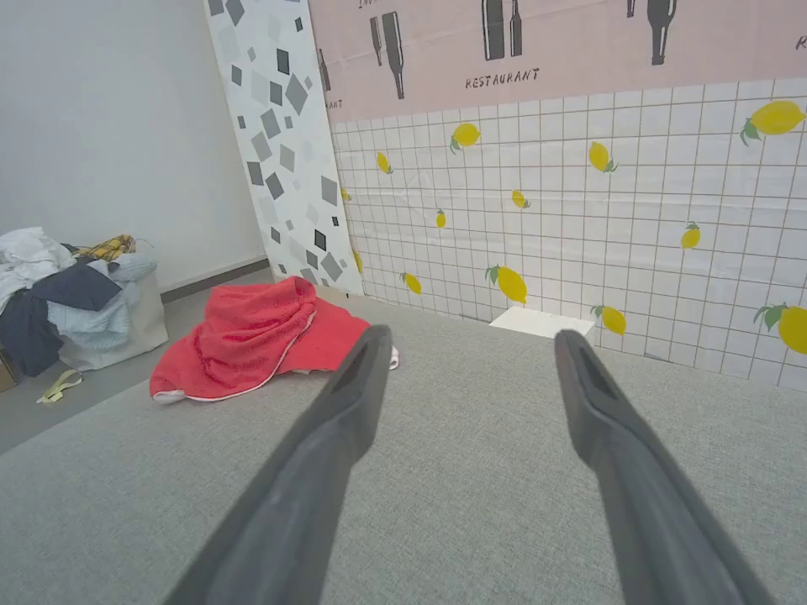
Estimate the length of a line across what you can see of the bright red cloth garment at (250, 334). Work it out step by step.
True size ≈ 18.4 cm
Edge pixels: (162, 358), (344, 310)
Size in the image = √((344 − 162)² + (358 − 310)²) = 188 px
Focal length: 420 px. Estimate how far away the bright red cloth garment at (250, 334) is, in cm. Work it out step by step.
Distance from the camera = focal length × true size ÷ size in the image = 420 × 18.4 ÷ 188 = 41.1 cm
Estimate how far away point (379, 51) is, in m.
0.999
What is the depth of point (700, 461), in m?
0.266
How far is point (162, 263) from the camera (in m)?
1.793
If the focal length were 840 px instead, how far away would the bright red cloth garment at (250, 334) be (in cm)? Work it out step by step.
Distance from the camera = focal length × true size ÷ size in the image = 840 × 18.4 ÷ 188 = 82.2 cm
